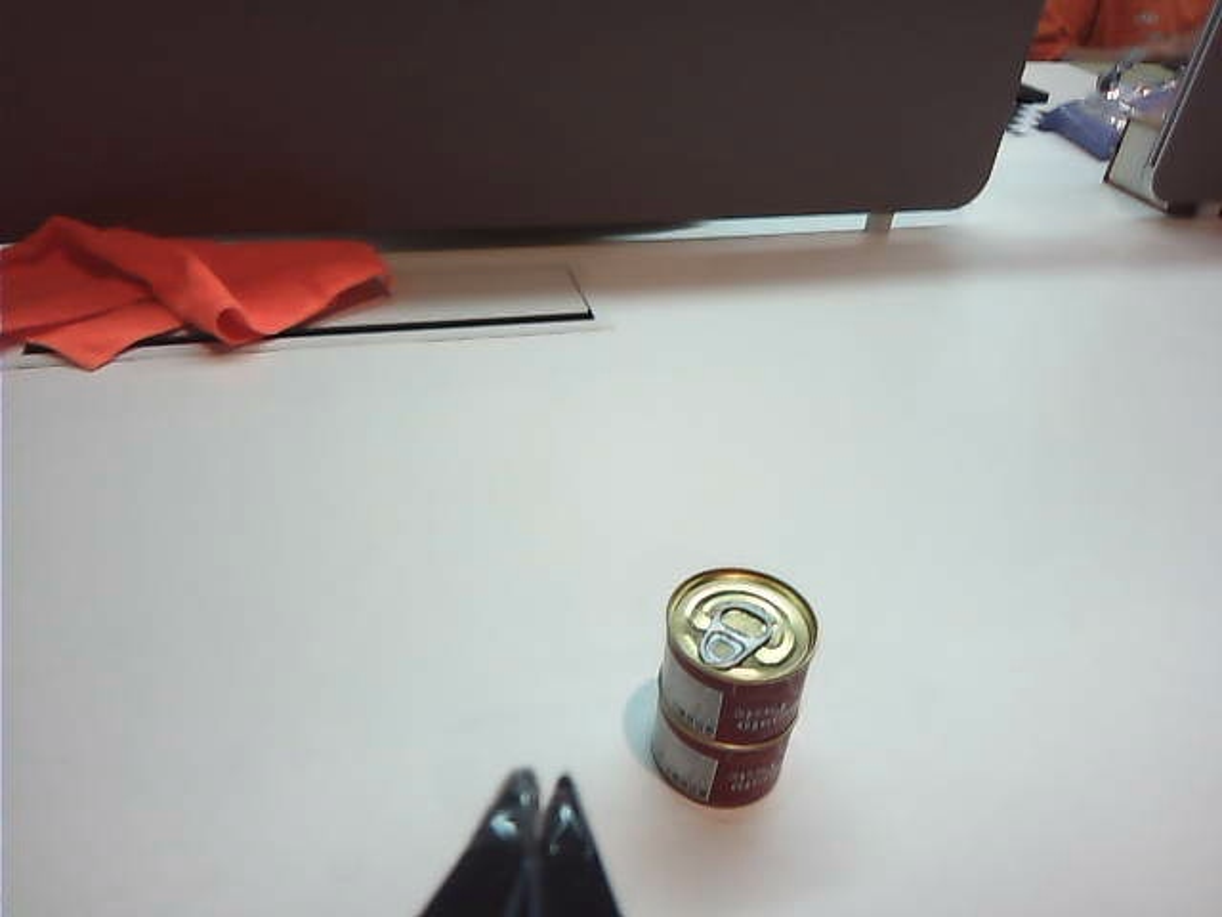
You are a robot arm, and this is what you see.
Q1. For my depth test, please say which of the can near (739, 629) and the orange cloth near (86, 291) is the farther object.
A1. My answer is the orange cloth.

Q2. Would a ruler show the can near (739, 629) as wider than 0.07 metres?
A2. no

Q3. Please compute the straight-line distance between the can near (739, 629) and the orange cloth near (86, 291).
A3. Close to 21.3 inches.

